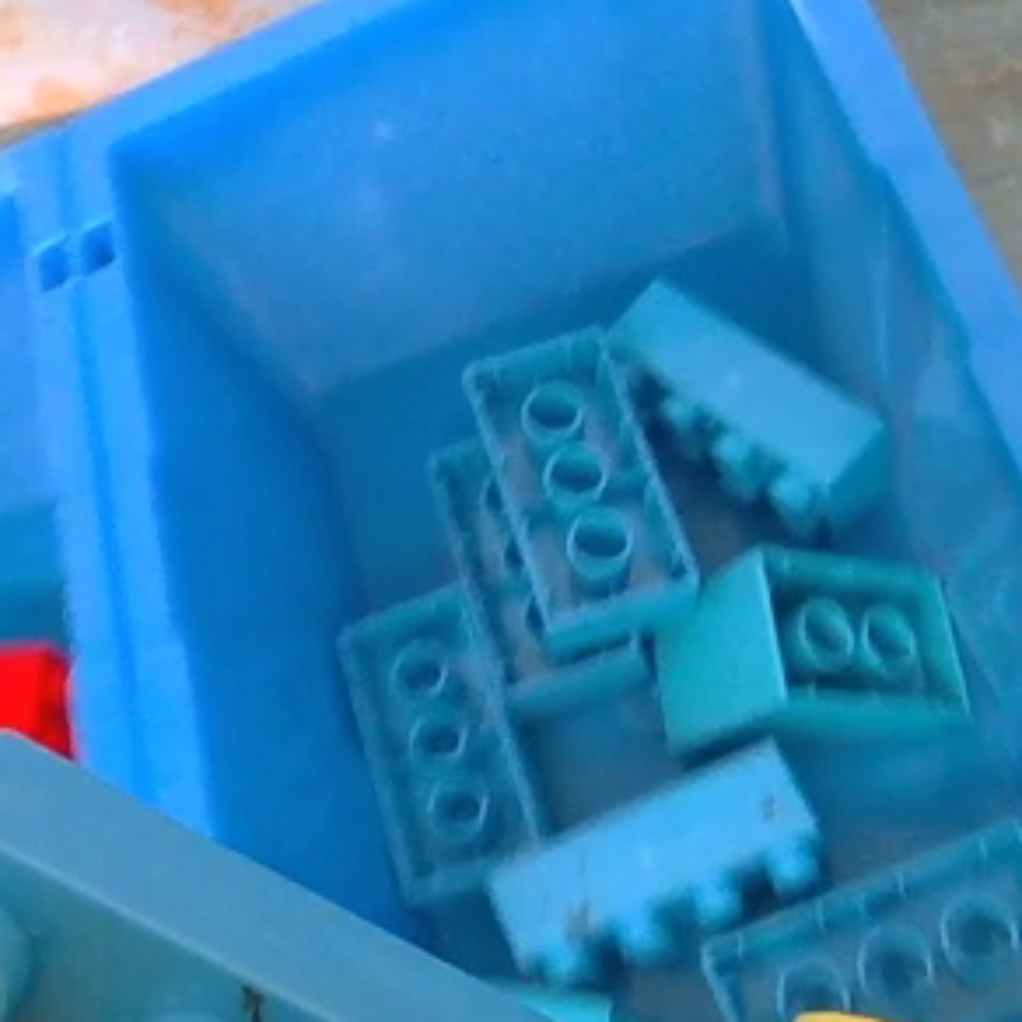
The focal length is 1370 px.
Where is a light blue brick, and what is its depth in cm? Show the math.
Position in the image: (663, 866)
Edge pixels: (510, 948), (806, 805)
Span in pixels = √((806 − 510)² + (948 − 805)²) = 329 px
True span ≈ 6.4 cm
Distance from the camera = focal length × true span / span in pixels = 1370 × 6.4 / 329 = 26.7 cm
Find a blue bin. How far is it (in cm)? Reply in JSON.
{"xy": [120, 393], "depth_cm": 25.8}
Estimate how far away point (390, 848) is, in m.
0.29
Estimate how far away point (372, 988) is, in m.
0.08
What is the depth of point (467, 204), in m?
0.31
